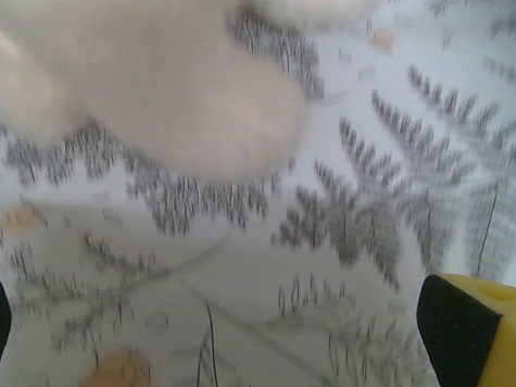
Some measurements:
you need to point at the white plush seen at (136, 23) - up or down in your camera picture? up
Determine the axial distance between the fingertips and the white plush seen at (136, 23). 31 mm
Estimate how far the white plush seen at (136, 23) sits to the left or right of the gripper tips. left 18 mm
